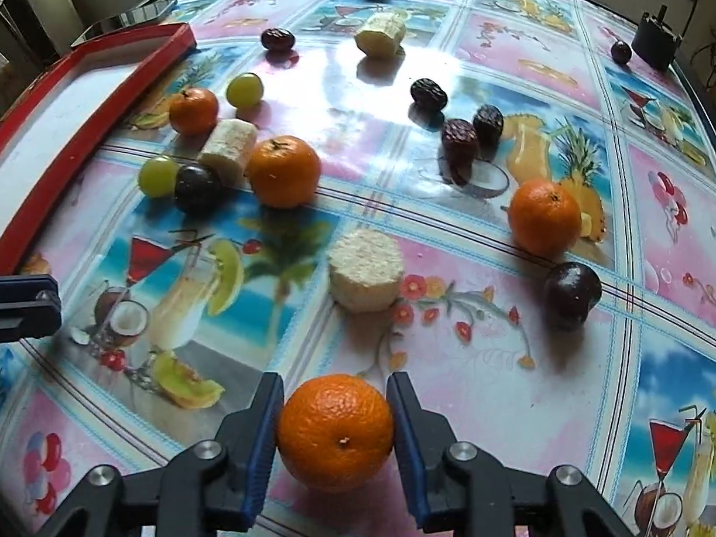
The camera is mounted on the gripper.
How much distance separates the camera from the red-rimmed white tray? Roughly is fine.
Roughly 10 inches
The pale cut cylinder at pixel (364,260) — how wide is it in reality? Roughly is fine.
Roughly 1 inch
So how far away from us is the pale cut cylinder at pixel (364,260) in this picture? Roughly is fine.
Roughly 5 inches
